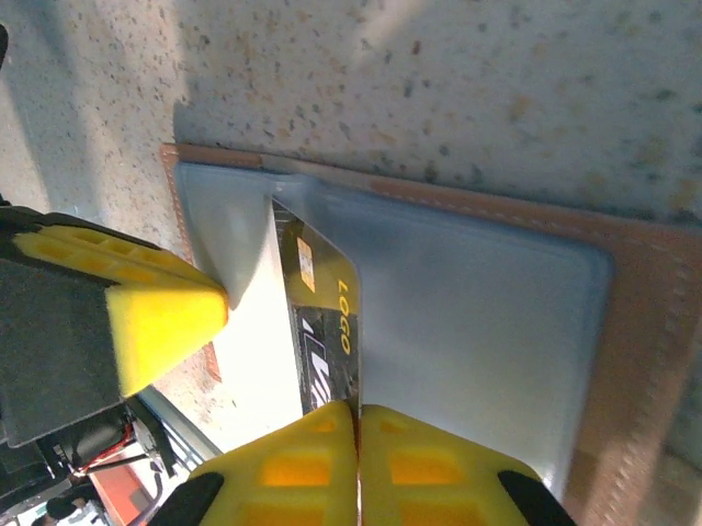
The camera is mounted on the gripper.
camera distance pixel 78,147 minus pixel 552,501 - 18.0 cm
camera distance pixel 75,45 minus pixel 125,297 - 6.5 cm
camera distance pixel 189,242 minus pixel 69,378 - 4.7 cm
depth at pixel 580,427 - 8.1 cm
